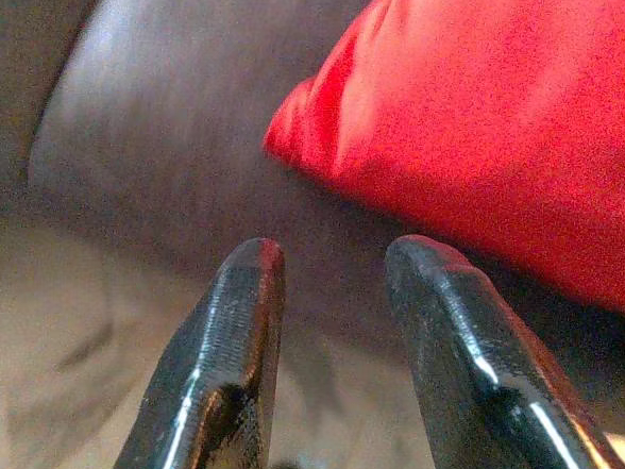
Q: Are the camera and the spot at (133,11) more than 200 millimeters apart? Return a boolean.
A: True
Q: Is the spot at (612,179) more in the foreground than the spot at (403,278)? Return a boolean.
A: False
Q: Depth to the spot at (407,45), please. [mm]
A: About 225 millimeters.
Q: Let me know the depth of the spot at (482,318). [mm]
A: About 65 millimeters.
